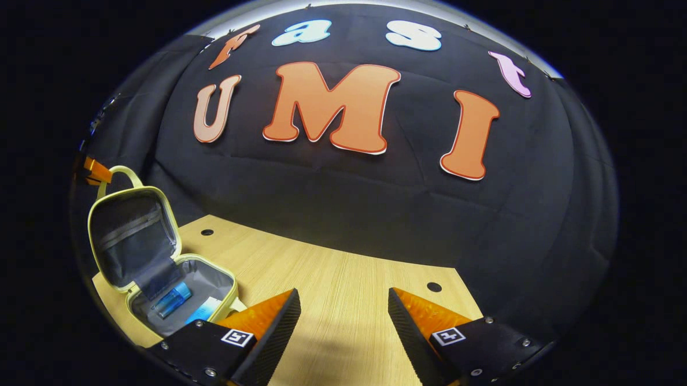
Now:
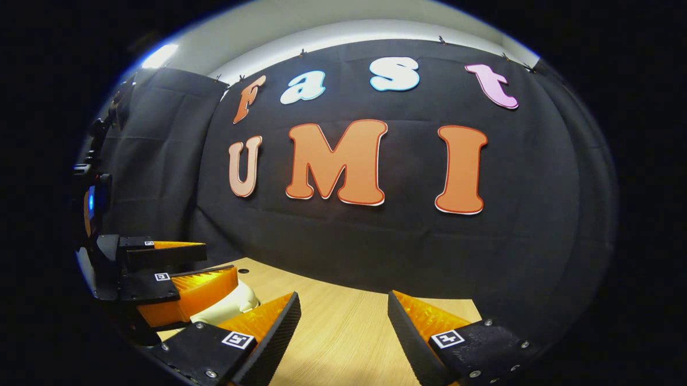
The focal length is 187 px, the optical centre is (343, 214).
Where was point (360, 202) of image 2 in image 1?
[357, 149]
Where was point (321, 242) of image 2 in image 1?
[301, 195]
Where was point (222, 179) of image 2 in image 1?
[185, 127]
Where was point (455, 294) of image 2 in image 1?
[439, 261]
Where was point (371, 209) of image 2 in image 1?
[368, 159]
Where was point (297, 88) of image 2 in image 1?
[295, 32]
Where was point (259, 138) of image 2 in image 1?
[237, 77]
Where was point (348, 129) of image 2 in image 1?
[353, 71]
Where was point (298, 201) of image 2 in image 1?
[278, 144]
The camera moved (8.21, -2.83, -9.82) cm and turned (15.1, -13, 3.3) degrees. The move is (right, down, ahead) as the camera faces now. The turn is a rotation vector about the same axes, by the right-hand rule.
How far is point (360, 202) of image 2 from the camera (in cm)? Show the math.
In image 1: (357, 149)
Lens distortion: too large to triangulate
Estimated depth ≈ 57.5 cm
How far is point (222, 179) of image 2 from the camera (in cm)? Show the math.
In image 1: (185, 127)
Lens distortion: too large to triangulate
Estimated depth ≈ 83.9 cm
